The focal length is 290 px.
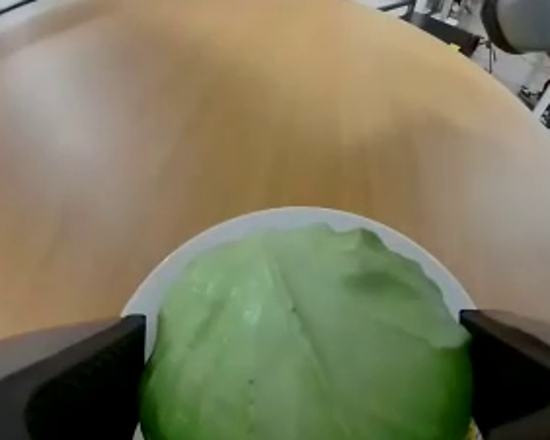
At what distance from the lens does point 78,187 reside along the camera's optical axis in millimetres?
156

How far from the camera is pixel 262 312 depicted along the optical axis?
7.9 cm

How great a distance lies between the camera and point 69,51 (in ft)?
0.83

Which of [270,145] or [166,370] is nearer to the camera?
[166,370]

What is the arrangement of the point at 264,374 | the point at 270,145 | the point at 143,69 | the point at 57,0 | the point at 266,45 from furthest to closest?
1. the point at 57,0
2. the point at 266,45
3. the point at 143,69
4. the point at 270,145
5. the point at 264,374

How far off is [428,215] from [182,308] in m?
0.13

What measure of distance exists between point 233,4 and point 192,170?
30.9 cm

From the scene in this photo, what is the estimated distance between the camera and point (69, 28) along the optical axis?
11.50 inches

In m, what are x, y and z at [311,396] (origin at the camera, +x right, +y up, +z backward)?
(0.008, -0.042, -0.066)

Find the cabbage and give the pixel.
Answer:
(305, 339)

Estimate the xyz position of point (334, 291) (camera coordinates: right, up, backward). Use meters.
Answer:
(0.017, -0.021, -0.083)

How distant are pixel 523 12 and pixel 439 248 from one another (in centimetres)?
11.5

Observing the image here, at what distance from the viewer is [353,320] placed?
78mm

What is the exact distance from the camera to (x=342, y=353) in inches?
2.83

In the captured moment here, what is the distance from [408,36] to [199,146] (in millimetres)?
316

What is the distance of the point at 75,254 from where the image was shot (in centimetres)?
13.4

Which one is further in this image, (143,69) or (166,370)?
(143,69)

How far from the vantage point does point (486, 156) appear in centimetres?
18.2
